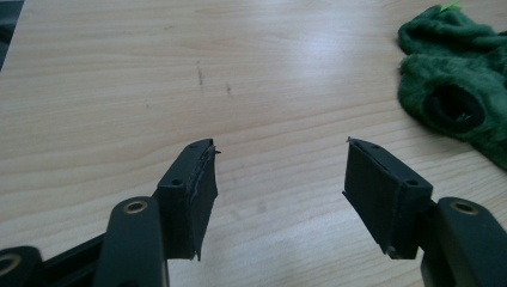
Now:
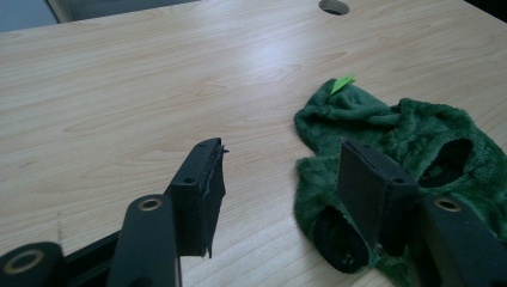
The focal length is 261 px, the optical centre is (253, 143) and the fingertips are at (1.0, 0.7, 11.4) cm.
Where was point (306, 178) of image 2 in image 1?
[413, 71]
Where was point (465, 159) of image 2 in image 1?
out of view
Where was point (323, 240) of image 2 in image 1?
[434, 107]
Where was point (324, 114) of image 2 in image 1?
[432, 26]
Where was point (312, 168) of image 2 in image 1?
[420, 63]
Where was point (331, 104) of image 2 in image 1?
[440, 19]
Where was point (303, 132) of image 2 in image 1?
[406, 43]
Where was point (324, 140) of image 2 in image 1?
[427, 51]
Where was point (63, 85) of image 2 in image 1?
out of view
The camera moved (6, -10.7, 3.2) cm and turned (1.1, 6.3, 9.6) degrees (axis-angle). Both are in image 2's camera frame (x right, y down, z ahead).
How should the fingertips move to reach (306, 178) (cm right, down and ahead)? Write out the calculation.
Match in image 1: (413, 71)
Lens distortion: small
With the camera's turn undone = (413, 71) rotated by (-1.1, -6.3, -9.6) degrees = (363, 58)
Parallax in y = 58 − 178 = -120 px
Pixels from centre = 58 − 143 = -85 px
Depth = (focal length × move down − pixels from centre × move ahead) / parallax = (261 × (-10.7) − (-85) × 3.2) / (-120) = (-2792.7 − (-272)) / (-120) = -2520.7 / (-120) = 21.0 cm
Right of the camera = (x − centre x) × depth / focal length = (306 − 253) × 21.0 / 261 = 4.3 cm
Down from the camera = (y − centre y) × depth / focal length = (178 − 143) × 21.0 / 261 = 2.8 cm
Offset = (right, down, depth) − fingertips = (4.3, 2.8, 21.0) − (1.0, 0.7, 11.4) = (3.3, 2.1, 9.6) cm
Between the fingers? no
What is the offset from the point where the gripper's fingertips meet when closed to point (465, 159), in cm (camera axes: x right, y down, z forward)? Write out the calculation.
Match in image 1: out of view, so can't triangulate
Estimated depth ≈ 20.8 cm
Right of the camera ≈ 17.1 cm
Down from the camera ≈ 1.3 cm
Offset = (right, down, depth) − fingertips = (17.1, 1.3, 20.8) − (1.0, 0.7, 11.4) = (16.1, 0.6, 9.4) cm
Between the fingers? no
